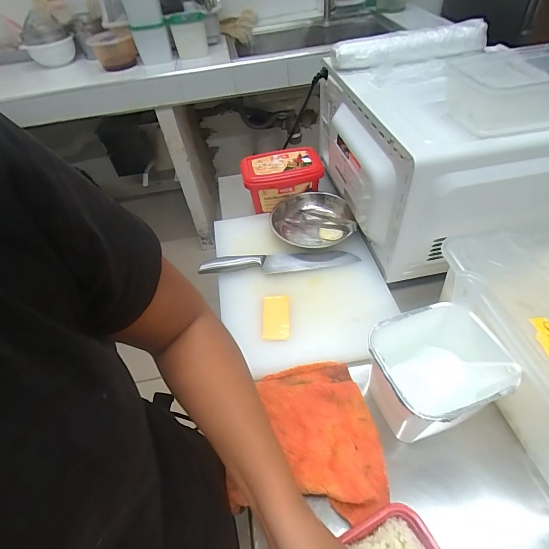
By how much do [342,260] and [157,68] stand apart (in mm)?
1116

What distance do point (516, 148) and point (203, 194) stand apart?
1.38 meters

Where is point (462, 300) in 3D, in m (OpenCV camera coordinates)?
(0.219, 0.031, 0.400)

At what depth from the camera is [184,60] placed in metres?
1.21

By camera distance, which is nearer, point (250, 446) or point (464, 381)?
point (250, 446)

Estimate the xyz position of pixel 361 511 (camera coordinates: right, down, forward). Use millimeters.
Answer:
(92, 251, 363)

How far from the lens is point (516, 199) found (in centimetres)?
45.9

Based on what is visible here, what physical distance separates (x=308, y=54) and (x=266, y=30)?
18.58 inches

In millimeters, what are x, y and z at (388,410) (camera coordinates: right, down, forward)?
(147, 175, 441)

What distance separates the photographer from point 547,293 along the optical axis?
1.281ft

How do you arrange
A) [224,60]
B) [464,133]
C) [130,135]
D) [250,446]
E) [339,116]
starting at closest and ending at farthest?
[250,446]
[464,133]
[339,116]
[224,60]
[130,135]

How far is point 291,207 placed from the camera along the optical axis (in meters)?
0.69

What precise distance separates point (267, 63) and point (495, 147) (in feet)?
2.99

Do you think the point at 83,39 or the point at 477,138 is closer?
the point at 477,138

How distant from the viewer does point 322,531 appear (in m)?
0.27

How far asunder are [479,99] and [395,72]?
208 millimetres

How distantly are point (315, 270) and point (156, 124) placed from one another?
1.25 m

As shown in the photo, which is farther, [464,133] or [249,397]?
[464,133]

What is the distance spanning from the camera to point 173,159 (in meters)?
1.37

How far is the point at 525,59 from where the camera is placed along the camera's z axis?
45.8cm

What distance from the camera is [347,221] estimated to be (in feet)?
2.00

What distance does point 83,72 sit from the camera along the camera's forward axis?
4.260ft

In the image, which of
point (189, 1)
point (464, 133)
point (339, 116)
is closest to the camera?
point (464, 133)
